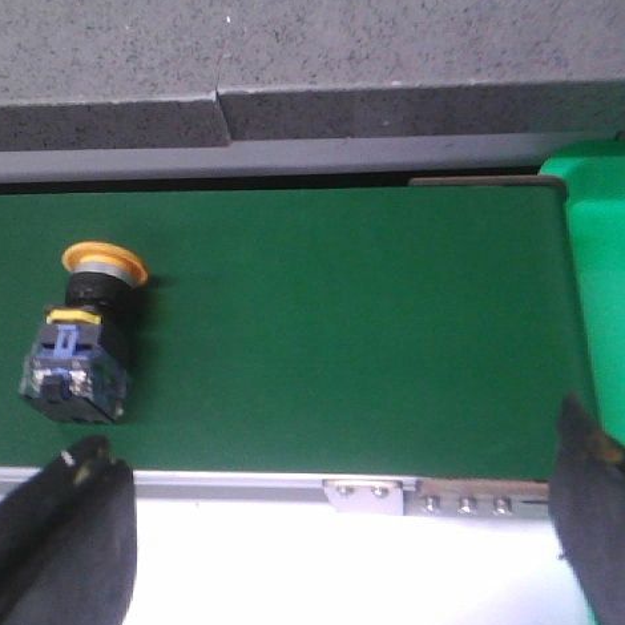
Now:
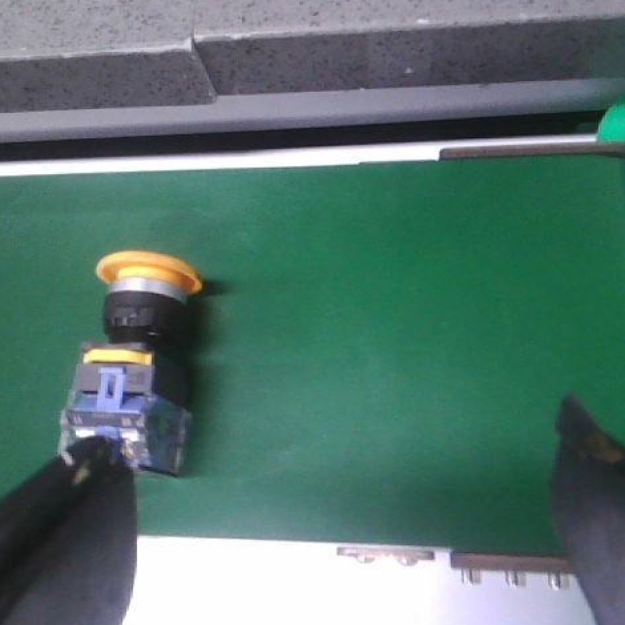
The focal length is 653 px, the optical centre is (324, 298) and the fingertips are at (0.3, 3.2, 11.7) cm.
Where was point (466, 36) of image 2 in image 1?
[429, 95]
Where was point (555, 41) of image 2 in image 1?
[498, 101]
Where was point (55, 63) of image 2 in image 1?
[104, 107]
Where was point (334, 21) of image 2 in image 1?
[328, 82]
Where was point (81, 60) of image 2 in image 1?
[127, 106]
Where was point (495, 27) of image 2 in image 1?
[451, 88]
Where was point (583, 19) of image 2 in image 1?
[518, 84]
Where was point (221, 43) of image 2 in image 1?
[238, 96]
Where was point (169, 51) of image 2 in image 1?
[197, 100]
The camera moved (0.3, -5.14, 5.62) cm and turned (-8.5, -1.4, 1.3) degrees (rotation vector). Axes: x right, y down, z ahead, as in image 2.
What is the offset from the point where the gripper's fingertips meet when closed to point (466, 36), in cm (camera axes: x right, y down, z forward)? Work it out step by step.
Same point in image 1: (429, 95)
Lens distortion: small
Corrected for the turn = (429, 95) rotated by (8.5, 1.4, -1.3) degrees = (446, -21)
Disparity in y = -21 - 36 = -57 px
Pixels from centre = -21 - 298 = -319 px
Depth = (focal length * move down - pixels from centre * move ahead) / disparity = (653 * (-5.14) - (-319) * 5.62) / (-57) = (-3356.42 - (-1792.78)) / (-57) = -1563.64 / (-57) = 27.4 cm
Right of the camera ≈ 5.9 cm
Down from the camera ≈ -10.9 cm
Offset = (right, down, depth) - fingertips = (5.9, -10.9, 27.4) - (0.3, 3.2, 11.7) = (5.6, -14.1, 15.7) cm
Between the fingers? no
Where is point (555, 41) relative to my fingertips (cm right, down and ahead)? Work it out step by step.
Same point in image 1: (498, 101)
Lens distortion: small
Corrected for the turn = (498, 101) rotated by (8.5, 1.4, -1.3) degrees = (520, -17)
Disparity in y = -17 - 41 = -58 px
Pixels from centre = -17 - 298 = -315 px
Depth = (focal length * move down - pixels from centre * move ahead) / disparity = (653 * (-5.14) - (-315) * 5.62) / (-58) = (-3356.42 - (-1770.3)) / (-58) = -1586.12 / (-58) = 27.3 cm
Right of the camera ≈ 9.6 cm
Down from the camera ≈ -10.6 cm
Offset = (right, down, depth) - fingertips = (9.6, -10.6, 27.3) - (0.3, 3.2, 11.7) = (9.3, -13.8, 15.6) cm
Between the fingers? no
